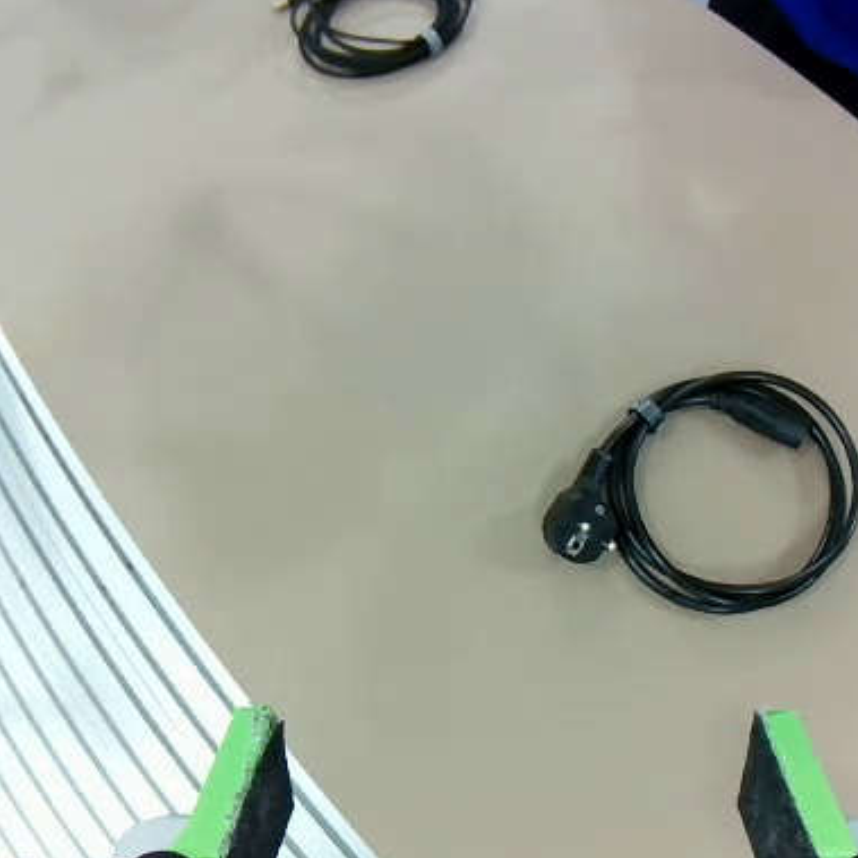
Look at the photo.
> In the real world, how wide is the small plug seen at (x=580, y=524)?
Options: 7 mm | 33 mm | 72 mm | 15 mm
33 mm
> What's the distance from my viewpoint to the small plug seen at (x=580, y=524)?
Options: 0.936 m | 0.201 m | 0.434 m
0.434 m
